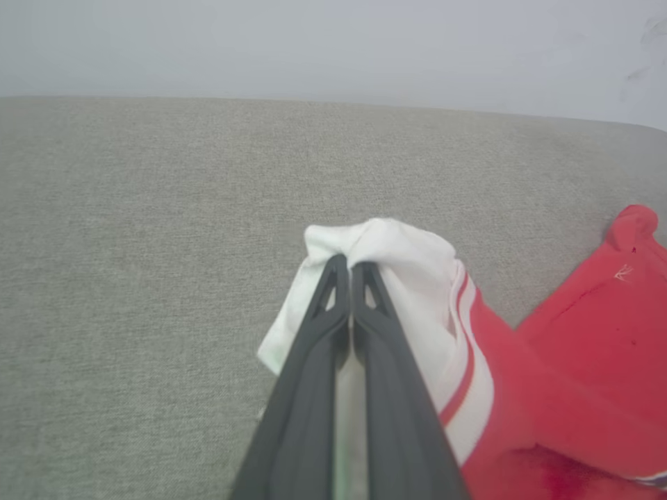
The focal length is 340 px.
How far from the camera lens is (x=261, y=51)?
0.49m

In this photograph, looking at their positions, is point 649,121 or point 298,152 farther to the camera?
point 649,121

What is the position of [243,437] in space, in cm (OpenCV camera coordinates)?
(-4.0, 8.5, 16.0)

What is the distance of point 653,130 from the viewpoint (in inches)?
18.11

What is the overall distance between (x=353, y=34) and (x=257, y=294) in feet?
1.49

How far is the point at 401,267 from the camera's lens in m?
0.11

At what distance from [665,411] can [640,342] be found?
0.140 feet

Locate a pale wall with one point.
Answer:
(341, 41)

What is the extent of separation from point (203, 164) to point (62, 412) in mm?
185

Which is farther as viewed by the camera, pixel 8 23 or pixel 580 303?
pixel 8 23

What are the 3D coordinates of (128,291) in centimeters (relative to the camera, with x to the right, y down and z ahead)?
(-11.4, 2.3, 20.1)

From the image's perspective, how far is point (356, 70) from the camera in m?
0.53

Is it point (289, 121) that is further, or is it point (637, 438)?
point (289, 121)

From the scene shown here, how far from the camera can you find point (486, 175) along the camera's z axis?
305mm

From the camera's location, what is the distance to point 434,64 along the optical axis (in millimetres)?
537

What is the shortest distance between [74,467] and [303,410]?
0.495 feet

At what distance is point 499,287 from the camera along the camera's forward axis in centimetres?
22.1

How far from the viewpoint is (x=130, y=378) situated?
17.2cm
